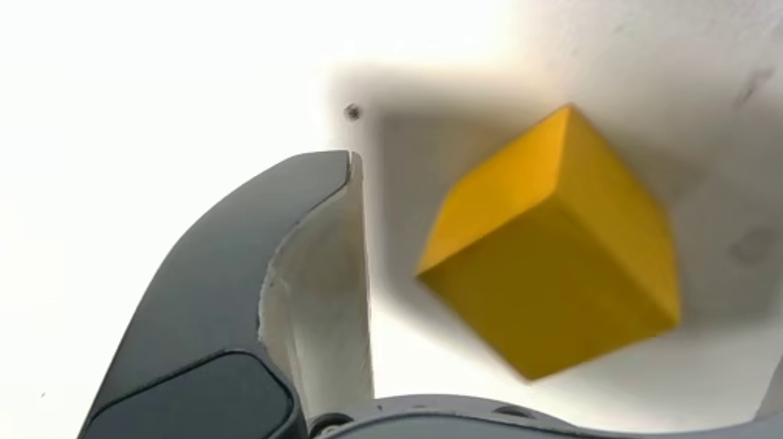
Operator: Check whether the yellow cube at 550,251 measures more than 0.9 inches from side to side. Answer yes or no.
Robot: Yes.
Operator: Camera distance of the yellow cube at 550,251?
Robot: Looks like 4.9 inches.
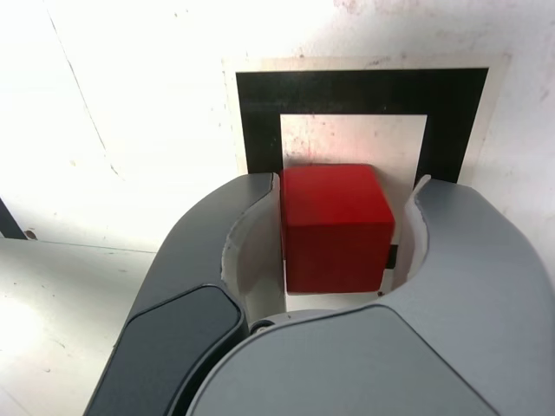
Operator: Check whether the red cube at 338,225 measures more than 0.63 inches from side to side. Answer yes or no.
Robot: Yes.
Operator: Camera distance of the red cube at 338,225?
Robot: Looks like 4.6 inches.
